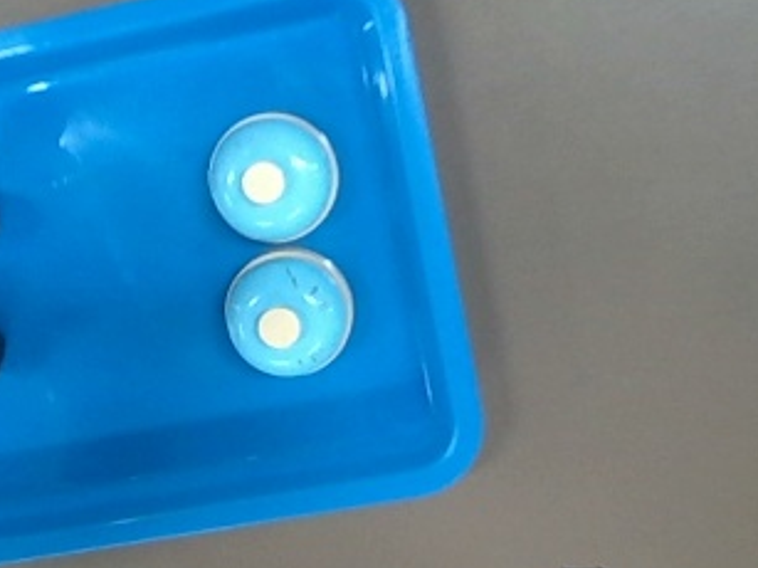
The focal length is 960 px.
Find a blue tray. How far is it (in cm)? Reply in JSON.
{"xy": [124, 426], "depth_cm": 50.8}
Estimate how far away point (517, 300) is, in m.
0.484
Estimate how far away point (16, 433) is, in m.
0.514
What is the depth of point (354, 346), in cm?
49.3
